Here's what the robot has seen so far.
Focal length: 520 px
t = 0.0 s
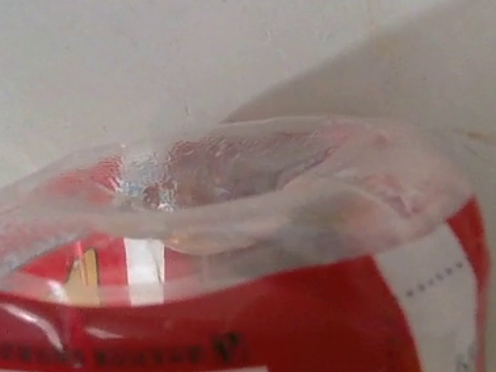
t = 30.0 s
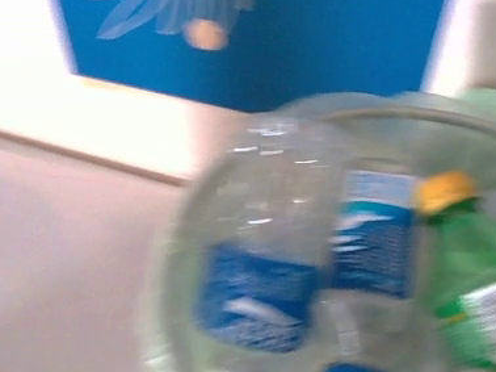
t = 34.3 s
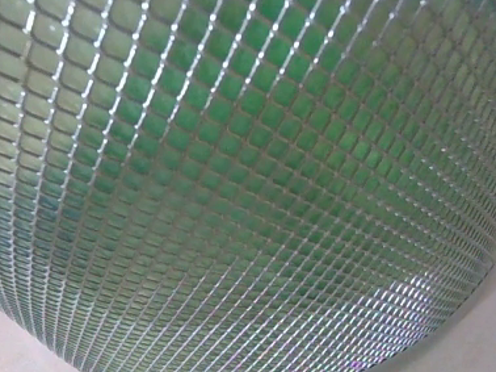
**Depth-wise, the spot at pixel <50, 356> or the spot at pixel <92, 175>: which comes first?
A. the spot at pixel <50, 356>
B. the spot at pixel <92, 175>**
B

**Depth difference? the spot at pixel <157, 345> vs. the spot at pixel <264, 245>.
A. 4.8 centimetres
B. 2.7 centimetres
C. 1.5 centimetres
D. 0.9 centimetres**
B

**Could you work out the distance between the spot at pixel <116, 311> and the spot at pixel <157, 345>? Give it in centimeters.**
1.7 centimetres

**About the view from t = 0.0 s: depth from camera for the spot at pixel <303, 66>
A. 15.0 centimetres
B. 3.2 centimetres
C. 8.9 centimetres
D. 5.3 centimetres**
C

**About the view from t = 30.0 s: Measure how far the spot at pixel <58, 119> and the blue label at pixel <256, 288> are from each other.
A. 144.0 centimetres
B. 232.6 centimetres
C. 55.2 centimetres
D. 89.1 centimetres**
C

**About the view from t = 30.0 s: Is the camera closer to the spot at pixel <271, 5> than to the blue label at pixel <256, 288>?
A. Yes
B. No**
B

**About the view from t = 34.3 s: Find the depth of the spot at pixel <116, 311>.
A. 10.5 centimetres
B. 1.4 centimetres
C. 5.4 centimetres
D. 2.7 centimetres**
A

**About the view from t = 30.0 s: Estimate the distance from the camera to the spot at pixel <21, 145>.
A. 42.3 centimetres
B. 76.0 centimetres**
B

